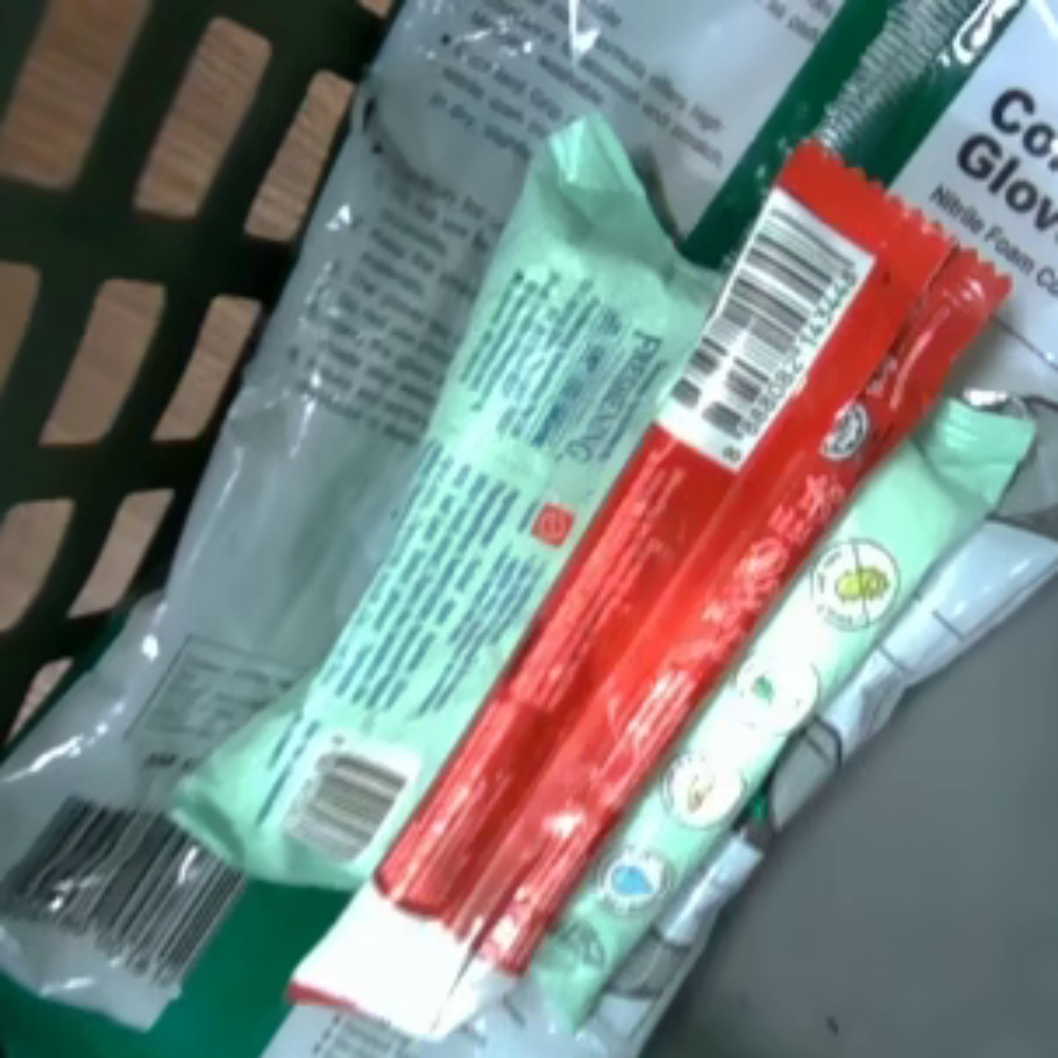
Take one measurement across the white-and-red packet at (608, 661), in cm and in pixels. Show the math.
True size ~ 14.2 cm
Edge pixels: (374, 1013), (911, 208)
Size in the image = sqrt((911 - 374)**2 + (1013 - 208)**2) = 968 px
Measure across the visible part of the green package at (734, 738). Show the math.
True size ~ 11.6 cm
Edge pixels: (539, 983), (994, 412)
Size in the image = sqrt((994 - 539)**2 + (983 - 412)**2) = 730 px
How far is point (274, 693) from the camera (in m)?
0.188
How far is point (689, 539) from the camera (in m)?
0.152
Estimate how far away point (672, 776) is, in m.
0.169
